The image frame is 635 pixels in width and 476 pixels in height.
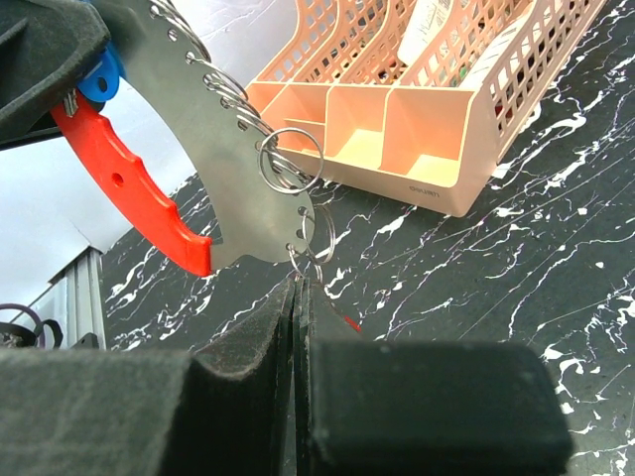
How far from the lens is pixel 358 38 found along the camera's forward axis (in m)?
0.516

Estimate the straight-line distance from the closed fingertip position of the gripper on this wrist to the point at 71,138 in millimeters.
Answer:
122

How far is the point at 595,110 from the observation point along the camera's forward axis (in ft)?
1.127

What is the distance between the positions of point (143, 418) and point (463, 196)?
1.114 ft

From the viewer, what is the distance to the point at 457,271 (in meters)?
0.320

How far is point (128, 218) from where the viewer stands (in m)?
0.180

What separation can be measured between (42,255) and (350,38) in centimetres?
59.5

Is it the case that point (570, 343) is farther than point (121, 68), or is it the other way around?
point (570, 343)

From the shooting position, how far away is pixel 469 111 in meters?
0.299

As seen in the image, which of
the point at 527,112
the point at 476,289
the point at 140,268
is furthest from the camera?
the point at 140,268

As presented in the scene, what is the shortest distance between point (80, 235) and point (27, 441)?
0.732 metres

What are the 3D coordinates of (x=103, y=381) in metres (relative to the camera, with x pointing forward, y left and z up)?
(0.031, 0.017, -0.011)

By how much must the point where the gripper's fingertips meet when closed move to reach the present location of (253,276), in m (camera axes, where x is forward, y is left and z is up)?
(0.286, 0.064, -0.022)

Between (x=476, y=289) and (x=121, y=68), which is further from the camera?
(x=476, y=289)

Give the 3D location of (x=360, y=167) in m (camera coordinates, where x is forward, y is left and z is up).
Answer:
(0.388, -0.042, 0.074)

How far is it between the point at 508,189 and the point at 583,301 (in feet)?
0.386

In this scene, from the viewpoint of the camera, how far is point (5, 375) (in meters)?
0.031

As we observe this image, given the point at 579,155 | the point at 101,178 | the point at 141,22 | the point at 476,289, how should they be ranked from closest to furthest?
the point at 141,22
the point at 101,178
the point at 476,289
the point at 579,155

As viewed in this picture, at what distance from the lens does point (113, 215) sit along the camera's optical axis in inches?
25.71

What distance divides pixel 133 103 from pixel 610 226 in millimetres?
612

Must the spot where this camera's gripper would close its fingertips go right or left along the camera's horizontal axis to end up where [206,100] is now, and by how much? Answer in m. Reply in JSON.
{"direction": "left", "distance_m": 0.032}

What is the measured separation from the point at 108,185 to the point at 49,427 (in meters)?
0.170

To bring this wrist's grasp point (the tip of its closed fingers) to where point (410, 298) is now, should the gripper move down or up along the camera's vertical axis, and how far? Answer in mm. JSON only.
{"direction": "down", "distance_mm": 31}

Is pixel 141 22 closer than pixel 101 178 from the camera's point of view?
Yes

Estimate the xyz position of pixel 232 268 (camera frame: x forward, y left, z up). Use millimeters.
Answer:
(461, 101, -31)

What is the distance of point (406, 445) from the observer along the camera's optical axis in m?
0.029

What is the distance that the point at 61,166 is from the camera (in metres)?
0.584
